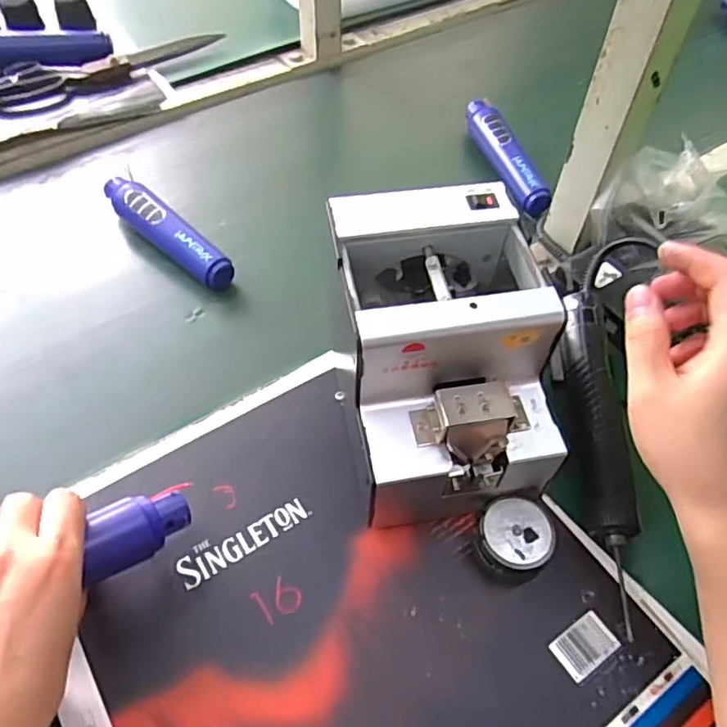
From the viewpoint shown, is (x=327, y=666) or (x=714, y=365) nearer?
(x=714, y=365)

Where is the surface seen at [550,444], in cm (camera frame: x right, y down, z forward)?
(11.5, 5.0, 37.2)

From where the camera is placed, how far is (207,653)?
14.75 inches

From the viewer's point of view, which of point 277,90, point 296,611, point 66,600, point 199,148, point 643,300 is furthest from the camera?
point 277,90

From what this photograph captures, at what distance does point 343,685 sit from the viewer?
1.190ft

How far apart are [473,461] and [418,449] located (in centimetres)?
3.4

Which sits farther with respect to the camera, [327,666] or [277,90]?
[277,90]

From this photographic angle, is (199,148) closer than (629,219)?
No

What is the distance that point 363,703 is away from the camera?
0.357 metres

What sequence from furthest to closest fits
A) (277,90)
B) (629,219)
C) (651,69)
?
(277,90)
(629,219)
(651,69)

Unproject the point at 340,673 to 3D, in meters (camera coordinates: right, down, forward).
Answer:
(-0.014, 0.188, 0.367)

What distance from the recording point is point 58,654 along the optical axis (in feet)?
0.979

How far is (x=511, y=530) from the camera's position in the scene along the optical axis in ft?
1.285

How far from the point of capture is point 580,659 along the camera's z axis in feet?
1.225

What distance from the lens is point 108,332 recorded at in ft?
1.726

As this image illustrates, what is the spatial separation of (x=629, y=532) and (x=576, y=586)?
50 millimetres

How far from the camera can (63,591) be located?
30.5 cm

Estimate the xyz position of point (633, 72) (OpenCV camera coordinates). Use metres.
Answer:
(0.193, -0.208, 0.433)

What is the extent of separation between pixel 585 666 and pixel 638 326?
21.0cm

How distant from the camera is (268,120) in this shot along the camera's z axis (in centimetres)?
72.8

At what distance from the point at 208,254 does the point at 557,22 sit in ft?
2.135

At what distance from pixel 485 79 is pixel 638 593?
0.637 m

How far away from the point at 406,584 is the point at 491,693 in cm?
7.9
